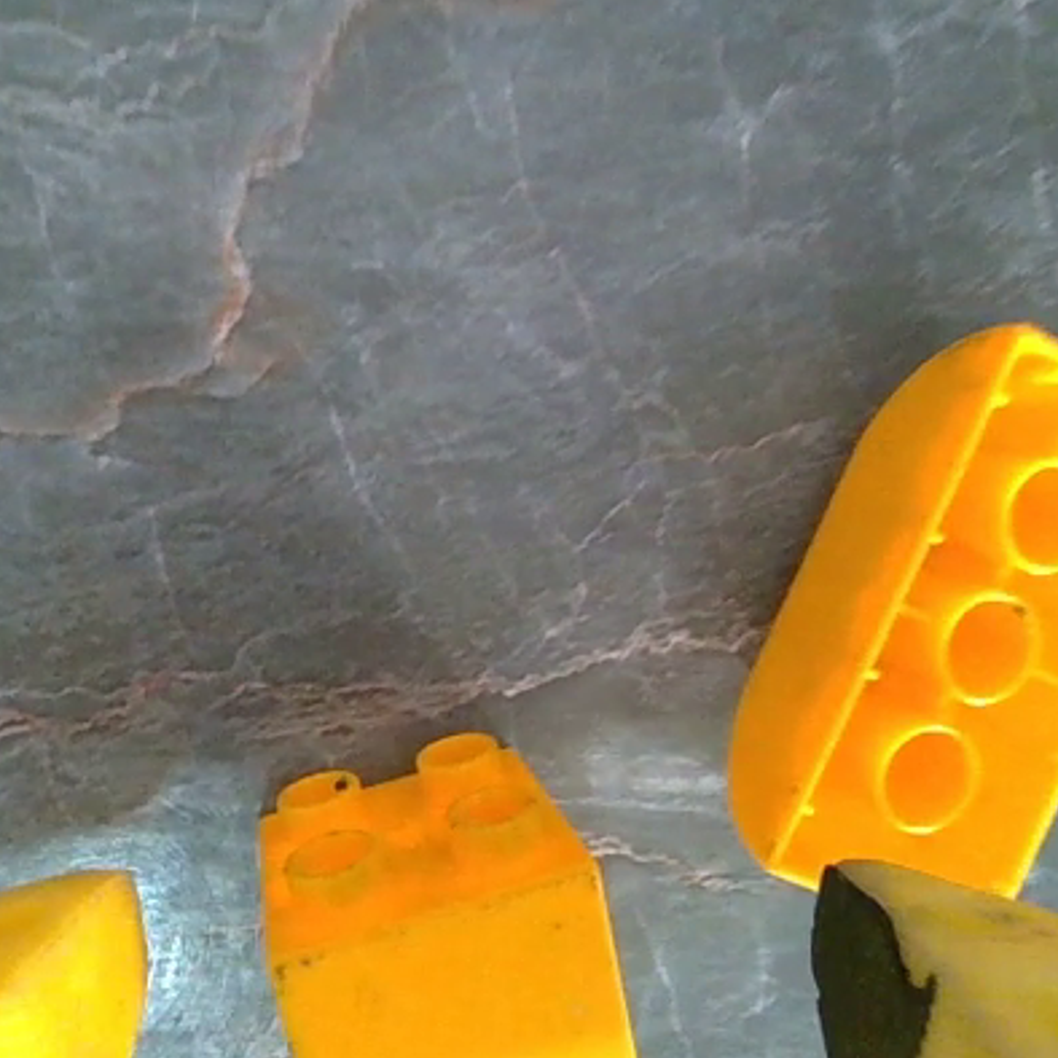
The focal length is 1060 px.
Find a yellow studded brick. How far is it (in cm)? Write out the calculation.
Pixel: (444, 957)
Edges: (276, 1006), (614, 941)
Size in pixels = √((614 − 276)² + (1006 − 941)²) = 344 px
True size ≈ 3.2 cm
Distance from the camera = focal length × true size / size in pixels = 1060 × 3.2 / 344 = 9.9 cm
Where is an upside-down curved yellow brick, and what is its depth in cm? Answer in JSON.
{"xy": [968, 621], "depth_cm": 11.8}
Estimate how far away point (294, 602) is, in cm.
12.0
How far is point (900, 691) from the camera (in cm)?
11.7
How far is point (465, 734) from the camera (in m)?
0.12
